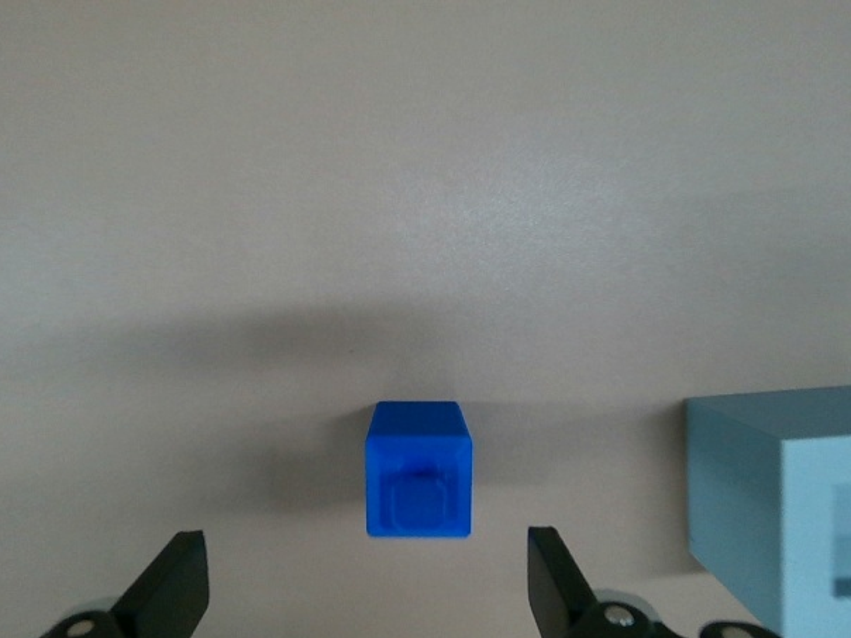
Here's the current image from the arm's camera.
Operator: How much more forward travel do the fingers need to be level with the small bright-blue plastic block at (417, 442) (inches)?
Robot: About 3.1 in
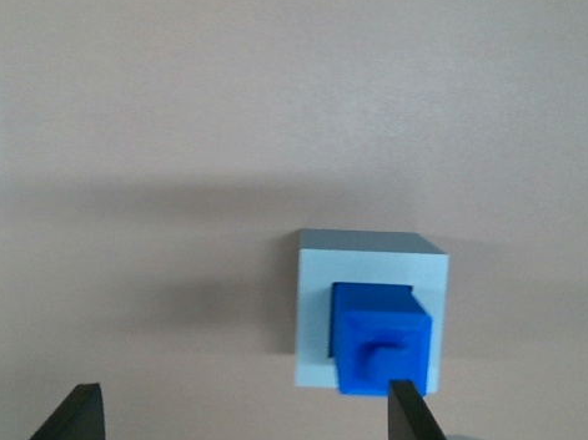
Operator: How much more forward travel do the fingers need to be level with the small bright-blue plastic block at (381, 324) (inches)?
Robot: About 3.6 in
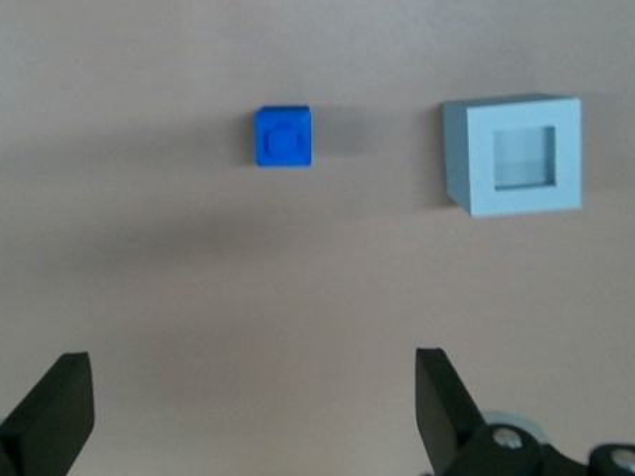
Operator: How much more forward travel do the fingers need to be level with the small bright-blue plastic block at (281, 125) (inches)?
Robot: About 11.9 in
